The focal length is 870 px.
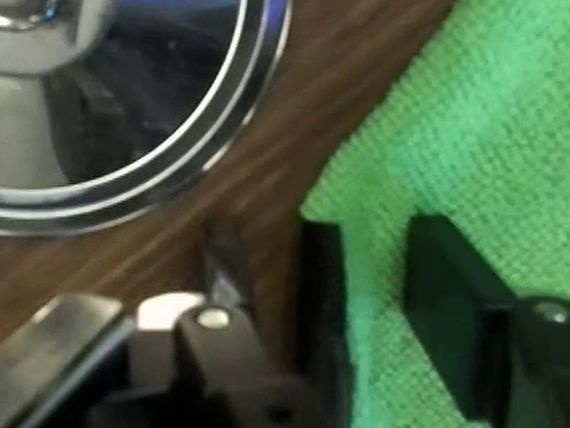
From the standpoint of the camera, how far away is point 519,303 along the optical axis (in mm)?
132

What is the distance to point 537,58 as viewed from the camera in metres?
0.174

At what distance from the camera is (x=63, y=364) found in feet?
0.365

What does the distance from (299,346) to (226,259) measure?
2.8 centimetres

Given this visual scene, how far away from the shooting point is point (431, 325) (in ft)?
0.533

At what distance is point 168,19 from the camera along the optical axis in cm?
16.5

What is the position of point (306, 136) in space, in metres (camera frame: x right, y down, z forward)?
(0.004, -0.016, 0.177)

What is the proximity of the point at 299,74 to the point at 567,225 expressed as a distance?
63mm

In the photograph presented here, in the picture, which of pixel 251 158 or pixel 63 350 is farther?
pixel 251 158

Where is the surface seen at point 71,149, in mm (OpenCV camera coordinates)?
(-43, -13, 171)

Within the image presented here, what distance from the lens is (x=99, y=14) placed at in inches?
6.43

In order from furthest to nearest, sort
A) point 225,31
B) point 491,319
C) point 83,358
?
1. point 225,31
2. point 491,319
3. point 83,358

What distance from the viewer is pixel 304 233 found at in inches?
7.06

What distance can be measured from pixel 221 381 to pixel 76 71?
0.082m

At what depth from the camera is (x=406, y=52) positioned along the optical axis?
0.571 feet

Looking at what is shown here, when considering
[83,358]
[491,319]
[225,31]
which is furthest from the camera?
[225,31]

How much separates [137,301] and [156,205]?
0.022 meters

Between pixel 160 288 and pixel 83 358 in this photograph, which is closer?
pixel 83 358

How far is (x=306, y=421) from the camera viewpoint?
3.81 inches

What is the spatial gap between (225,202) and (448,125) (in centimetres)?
4.7

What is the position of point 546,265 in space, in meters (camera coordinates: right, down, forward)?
(0.053, 0.010, 0.186)

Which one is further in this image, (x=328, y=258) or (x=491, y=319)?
(x=328, y=258)
